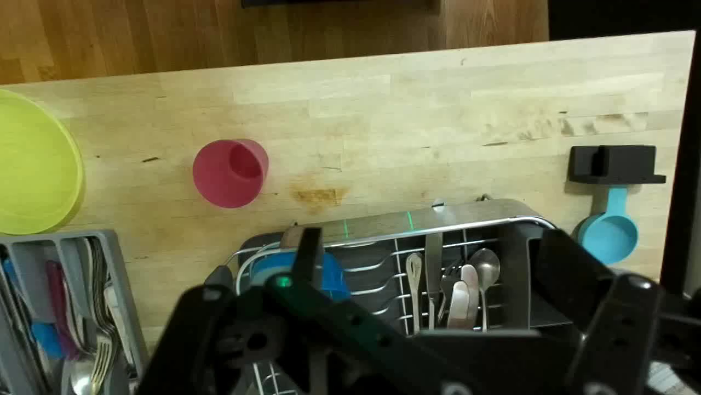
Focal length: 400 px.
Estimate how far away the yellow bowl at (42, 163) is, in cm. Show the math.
True size: about 15.7 cm
Edge pixels: (41, 108), (41, 231)
Size in the image = 231 - 108 = 123 px
Distance from the camera = focal length * true size / size in the image = 400 * 15.7 / 123 = 51.1 cm
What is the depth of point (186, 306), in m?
0.102
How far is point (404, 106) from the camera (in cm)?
50.0
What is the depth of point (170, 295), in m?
0.572
